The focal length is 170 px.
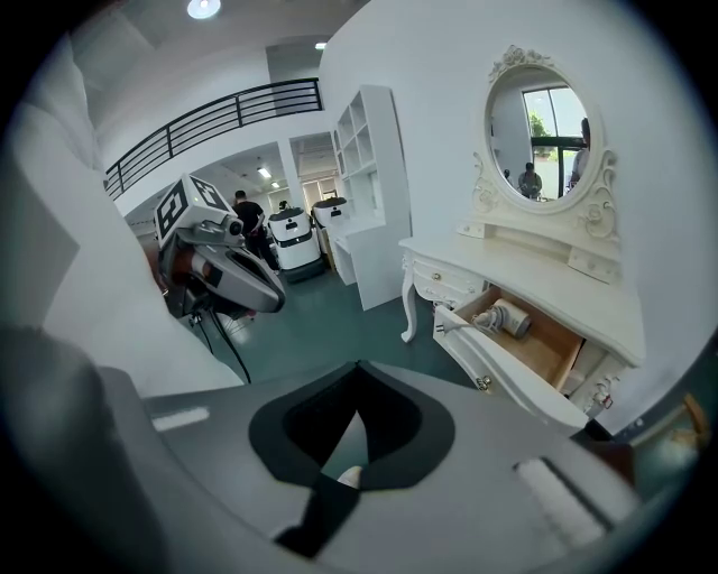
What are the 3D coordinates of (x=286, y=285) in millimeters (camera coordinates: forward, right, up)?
(2549, -1149, -26)

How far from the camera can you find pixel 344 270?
2.085 m

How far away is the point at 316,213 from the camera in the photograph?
8.326 feet

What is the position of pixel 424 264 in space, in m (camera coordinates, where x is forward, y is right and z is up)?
(0.729, 0.291, 0.088)

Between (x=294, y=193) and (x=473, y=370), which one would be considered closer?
(x=473, y=370)

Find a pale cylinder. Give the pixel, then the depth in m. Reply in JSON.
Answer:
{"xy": [506, 318], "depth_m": 0.380}

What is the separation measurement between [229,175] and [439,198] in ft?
16.623

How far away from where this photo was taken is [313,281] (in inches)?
97.18

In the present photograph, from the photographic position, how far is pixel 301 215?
7.587ft

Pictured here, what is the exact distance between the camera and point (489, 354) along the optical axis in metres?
0.267

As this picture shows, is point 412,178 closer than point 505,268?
No

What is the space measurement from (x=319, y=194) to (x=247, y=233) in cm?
241.8

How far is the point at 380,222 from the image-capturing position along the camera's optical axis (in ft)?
4.800

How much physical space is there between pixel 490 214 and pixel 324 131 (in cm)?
337.1

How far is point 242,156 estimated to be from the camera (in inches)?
104.74

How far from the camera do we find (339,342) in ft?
4.483

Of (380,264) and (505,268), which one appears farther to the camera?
(380,264)

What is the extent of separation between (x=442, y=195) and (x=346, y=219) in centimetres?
165.5
